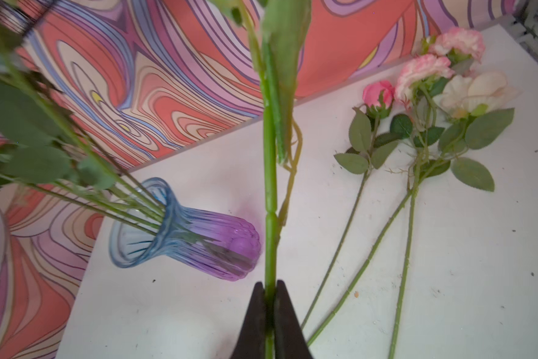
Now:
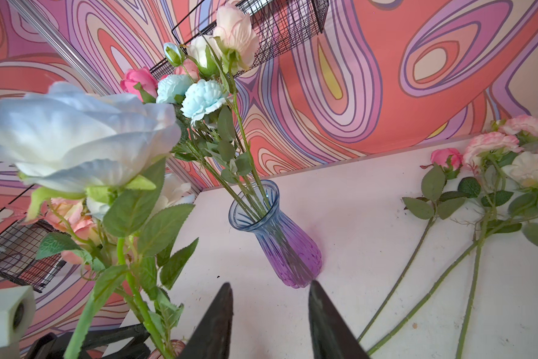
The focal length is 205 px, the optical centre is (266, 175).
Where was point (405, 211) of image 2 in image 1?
[340, 165]
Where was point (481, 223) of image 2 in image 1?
[414, 167]
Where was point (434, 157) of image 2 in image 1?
[366, 94]
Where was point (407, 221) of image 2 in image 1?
[343, 177]
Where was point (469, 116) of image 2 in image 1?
[399, 35]
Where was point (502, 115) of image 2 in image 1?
[432, 29]
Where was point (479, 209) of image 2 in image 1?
[411, 150]
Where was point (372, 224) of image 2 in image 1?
[309, 186]
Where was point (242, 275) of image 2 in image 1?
[180, 273]
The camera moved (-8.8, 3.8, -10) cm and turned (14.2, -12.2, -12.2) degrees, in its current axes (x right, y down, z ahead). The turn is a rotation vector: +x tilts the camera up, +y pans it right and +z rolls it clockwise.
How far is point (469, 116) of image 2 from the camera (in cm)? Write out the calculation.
In image 1: (399, 35)
Lens distortion: small, but non-square pixels can throw off triangulation
Depth ≈ 48.1 cm
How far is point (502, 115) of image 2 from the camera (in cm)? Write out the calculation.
In image 1: (432, 29)
Lens distortion: small, but non-square pixels can throw off triangulation
Depth ≈ 46.1 cm
